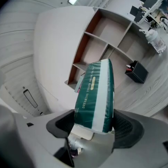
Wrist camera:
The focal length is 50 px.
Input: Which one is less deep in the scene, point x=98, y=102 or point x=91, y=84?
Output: Point x=98, y=102
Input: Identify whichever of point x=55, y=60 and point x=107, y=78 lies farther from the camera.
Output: Point x=55, y=60
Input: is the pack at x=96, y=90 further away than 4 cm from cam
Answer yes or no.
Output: Yes
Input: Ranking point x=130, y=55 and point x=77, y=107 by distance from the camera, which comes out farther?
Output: Point x=130, y=55
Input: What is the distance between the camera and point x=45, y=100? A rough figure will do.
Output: 267 cm
